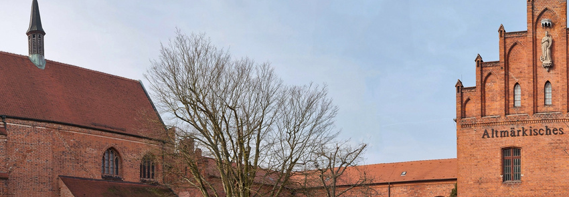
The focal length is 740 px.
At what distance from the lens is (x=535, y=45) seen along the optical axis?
30.0 meters

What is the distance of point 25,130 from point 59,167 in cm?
278

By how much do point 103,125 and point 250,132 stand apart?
41.4 feet

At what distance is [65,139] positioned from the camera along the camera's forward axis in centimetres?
4013

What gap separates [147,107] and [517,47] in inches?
1021

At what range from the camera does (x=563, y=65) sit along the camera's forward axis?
29.6 metres

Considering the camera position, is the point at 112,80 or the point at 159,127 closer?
the point at 159,127

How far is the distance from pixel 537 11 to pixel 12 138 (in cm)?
2591

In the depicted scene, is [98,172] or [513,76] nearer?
[513,76]

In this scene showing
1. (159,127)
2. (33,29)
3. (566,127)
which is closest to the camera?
(566,127)

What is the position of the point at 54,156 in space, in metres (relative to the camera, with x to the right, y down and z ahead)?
(-12.48, 3.15, 39.36)

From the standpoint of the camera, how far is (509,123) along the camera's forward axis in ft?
99.4

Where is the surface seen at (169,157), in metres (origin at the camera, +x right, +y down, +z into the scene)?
(-5.69, 2.91, 36.23)

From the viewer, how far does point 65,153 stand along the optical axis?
40.0m

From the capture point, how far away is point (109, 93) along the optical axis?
46108 millimetres

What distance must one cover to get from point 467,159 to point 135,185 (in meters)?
20.3

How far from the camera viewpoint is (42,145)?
38875mm

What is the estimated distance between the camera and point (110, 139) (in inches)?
1692

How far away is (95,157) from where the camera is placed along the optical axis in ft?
137

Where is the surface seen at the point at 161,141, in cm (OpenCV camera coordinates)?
(-620, 219, 3691)

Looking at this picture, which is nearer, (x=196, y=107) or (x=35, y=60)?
(x=196, y=107)

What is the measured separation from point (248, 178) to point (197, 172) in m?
2.42

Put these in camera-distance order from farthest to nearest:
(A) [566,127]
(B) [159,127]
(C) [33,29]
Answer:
(C) [33,29]
(B) [159,127]
(A) [566,127]
